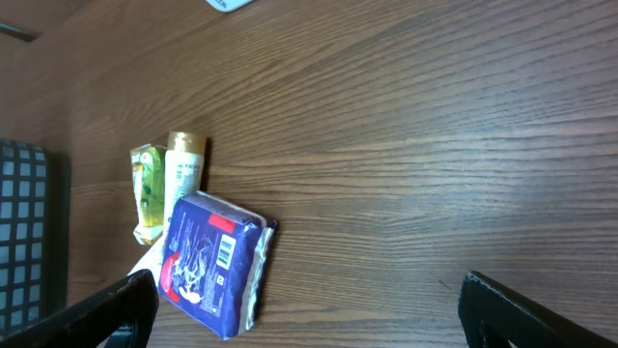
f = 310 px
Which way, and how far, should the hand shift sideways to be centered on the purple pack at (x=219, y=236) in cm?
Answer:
9.3cm to the left
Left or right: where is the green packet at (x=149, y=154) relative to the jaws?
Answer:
left
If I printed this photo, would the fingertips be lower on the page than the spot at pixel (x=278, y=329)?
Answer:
no
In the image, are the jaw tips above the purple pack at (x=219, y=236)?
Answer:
no
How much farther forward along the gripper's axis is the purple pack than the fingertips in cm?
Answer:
20.1cm
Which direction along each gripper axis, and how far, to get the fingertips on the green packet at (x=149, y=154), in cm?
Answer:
21.5cm to the left, then 8.2cm down, then 32.3cm forward
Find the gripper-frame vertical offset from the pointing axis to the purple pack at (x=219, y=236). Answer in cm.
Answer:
12.8cm down
